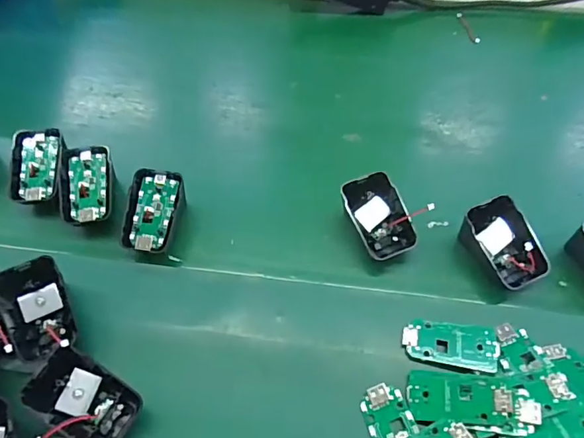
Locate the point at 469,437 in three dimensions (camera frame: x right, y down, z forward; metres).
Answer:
(0.110, 0.136, 0.292)

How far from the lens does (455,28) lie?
56.1cm

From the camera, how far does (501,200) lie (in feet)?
1.214

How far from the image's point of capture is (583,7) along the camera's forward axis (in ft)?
1.804

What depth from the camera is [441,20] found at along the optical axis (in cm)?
57.5

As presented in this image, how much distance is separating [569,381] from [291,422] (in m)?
0.185

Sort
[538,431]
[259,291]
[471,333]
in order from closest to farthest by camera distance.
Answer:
[538,431]
[471,333]
[259,291]

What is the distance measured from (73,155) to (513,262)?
37.9cm

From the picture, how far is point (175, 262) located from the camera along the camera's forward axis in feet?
1.291

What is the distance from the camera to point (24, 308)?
1.124 feet

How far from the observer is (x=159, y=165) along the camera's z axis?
17.80 inches

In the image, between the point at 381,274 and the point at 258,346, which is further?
the point at 381,274

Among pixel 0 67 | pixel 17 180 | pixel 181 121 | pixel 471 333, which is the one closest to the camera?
pixel 471 333

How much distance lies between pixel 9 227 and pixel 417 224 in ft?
1.218

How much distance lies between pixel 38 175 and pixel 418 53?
1.433 ft

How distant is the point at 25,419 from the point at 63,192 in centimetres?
18.8

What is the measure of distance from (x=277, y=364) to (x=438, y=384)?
0.365ft

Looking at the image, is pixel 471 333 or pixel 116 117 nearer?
pixel 471 333

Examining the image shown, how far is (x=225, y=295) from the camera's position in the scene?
371mm

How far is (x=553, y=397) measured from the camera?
0.295m

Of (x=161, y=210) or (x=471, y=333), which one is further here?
(x=161, y=210)

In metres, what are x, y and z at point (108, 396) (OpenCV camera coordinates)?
(-0.125, 0.121, 0.321)

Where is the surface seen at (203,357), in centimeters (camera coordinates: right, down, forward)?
(-6.5, 10.2, 34.6)
